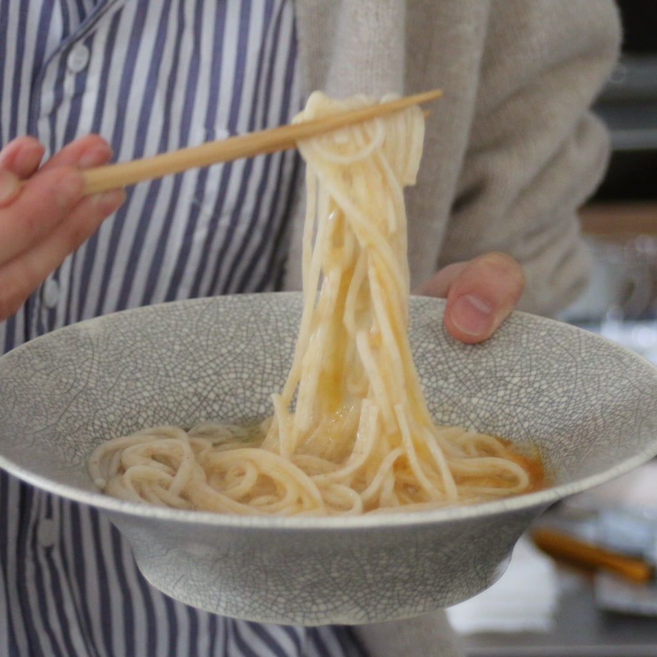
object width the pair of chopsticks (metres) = 0.009
